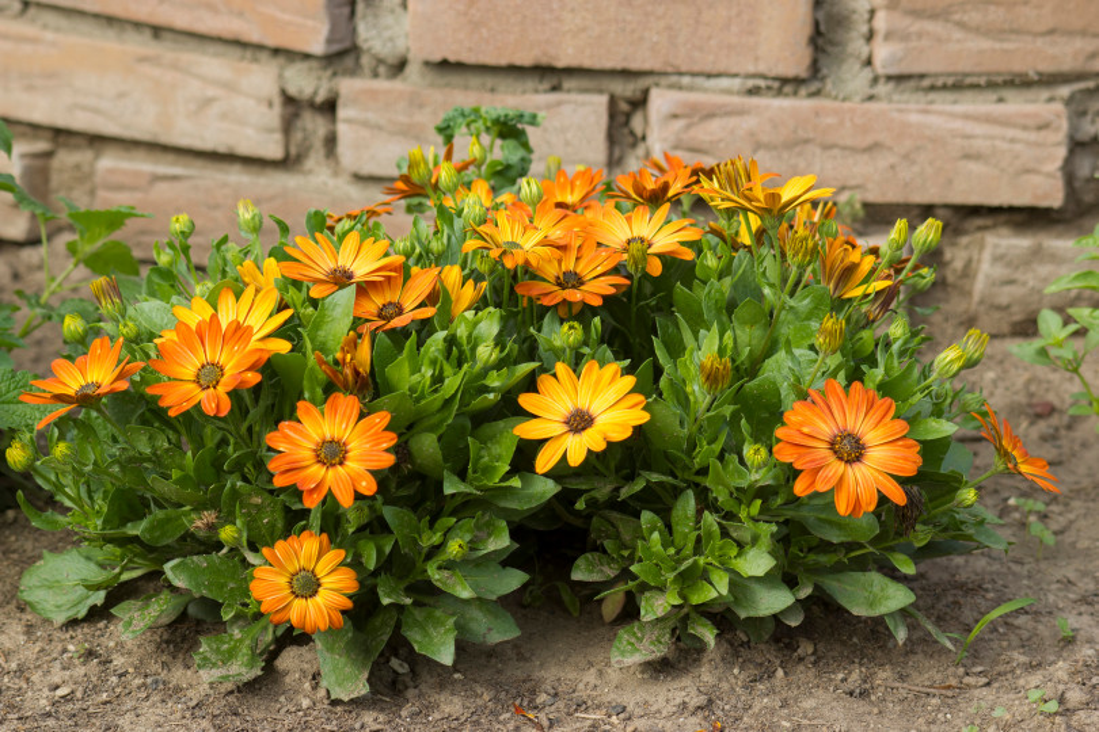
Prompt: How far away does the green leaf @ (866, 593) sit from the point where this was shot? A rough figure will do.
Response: 704 millimeters

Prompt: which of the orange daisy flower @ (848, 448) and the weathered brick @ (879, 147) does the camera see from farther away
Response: The weathered brick

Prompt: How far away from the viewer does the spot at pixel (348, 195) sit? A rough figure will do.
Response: 998 millimeters

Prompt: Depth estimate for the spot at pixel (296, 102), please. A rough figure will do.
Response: 984 millimeters

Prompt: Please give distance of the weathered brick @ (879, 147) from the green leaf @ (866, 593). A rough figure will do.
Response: 337 millimeters

